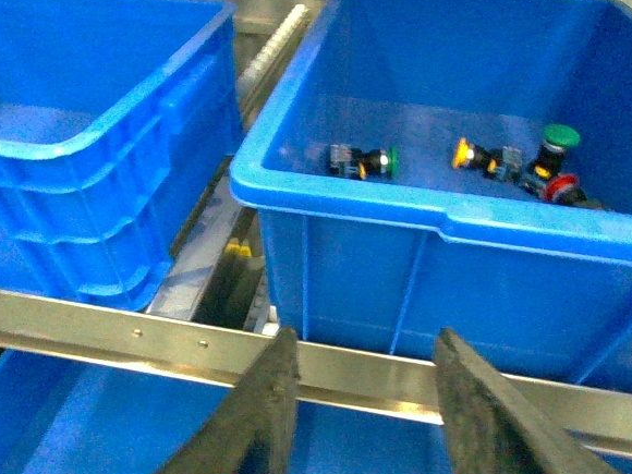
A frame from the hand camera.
The estimated depth of the spot at x=306, y=190 from the camera is 0.228 m.
Depth comparison of the spot at x=72, y=256 and the spot at x=468, y=130: the farther is the spot at x=468, y=130.
A string stretched from the spot at x=72, y=256 to the spot at x=306, y=190 would measure 0.215 m.
